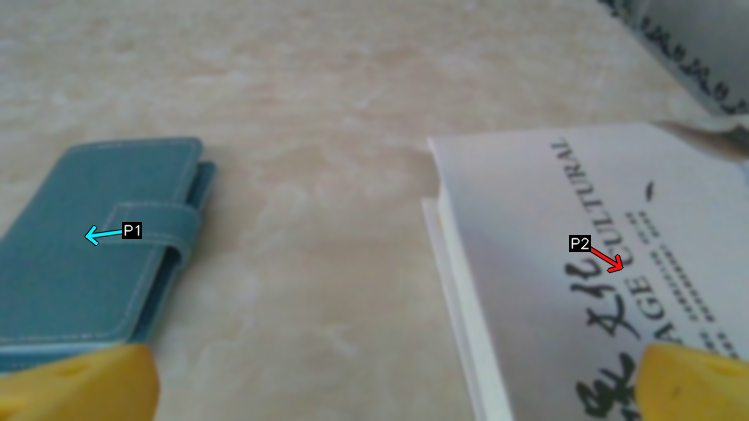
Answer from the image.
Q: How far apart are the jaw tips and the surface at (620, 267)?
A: 107 millimetres
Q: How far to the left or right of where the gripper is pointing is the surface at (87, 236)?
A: Left 124 millimetres
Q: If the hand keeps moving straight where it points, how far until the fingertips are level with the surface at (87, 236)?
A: 96 millimetres
